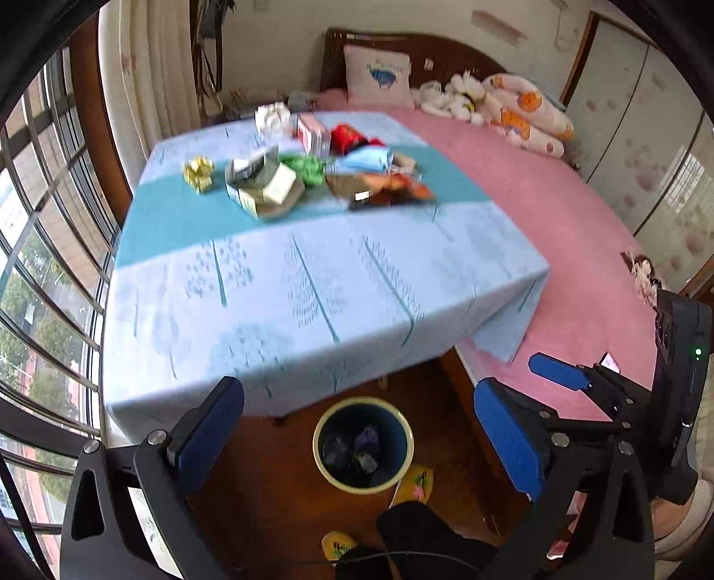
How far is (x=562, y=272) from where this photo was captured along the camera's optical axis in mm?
618

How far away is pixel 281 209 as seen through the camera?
0.35m

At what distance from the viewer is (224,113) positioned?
936mm

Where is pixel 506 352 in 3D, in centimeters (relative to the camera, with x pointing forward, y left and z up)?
(49.9, -30.8, -10.5)

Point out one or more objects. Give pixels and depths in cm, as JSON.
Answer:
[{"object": "trash", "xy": [308, 172], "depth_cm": 36.6}, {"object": "bench", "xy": [313, 286], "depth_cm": 30.0}, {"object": "bin", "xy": [363, 444], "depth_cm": 74.5}]

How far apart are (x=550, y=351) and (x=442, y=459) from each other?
0.55 m

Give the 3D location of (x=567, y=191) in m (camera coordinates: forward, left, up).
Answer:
(1.038, -1.108, 0.577)

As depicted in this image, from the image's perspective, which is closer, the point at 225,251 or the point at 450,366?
the point at 225,251

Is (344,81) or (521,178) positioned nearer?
(521,178)

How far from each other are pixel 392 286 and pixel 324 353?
112 millimetres

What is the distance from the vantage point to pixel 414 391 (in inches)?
36.05

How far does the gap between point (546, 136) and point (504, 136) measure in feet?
1.13

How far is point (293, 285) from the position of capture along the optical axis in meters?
0.30

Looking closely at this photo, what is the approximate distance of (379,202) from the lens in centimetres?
39.6

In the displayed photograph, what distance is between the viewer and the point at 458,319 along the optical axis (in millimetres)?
347

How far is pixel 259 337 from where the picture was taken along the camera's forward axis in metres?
0.26

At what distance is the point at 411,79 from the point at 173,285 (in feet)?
5.64

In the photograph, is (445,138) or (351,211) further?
(445,138)
